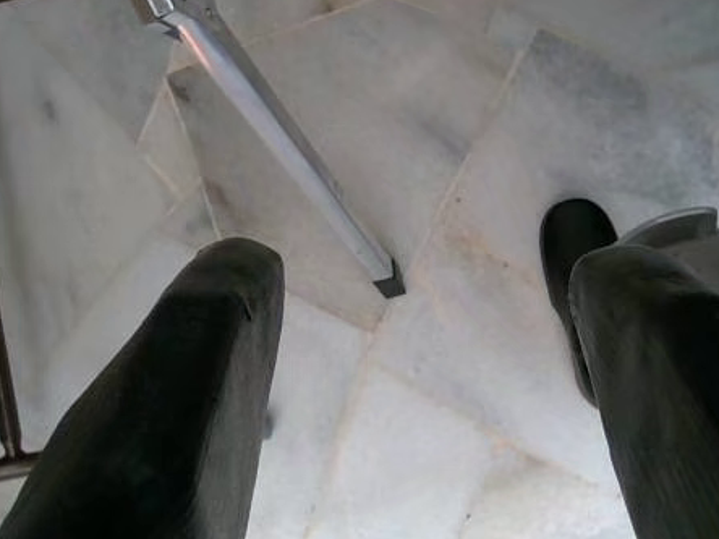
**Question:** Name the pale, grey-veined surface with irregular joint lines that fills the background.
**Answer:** stone-tiled floor

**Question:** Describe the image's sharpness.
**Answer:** slightly soft and grainy

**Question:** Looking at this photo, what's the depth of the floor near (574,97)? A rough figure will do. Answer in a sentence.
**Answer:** I'd say 57 cm.

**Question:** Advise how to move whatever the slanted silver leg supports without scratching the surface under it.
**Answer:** lift it, don't drag it

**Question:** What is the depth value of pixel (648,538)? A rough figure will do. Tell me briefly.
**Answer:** 8 cm from the camera.

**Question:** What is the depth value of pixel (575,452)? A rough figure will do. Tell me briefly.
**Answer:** 61 cm.

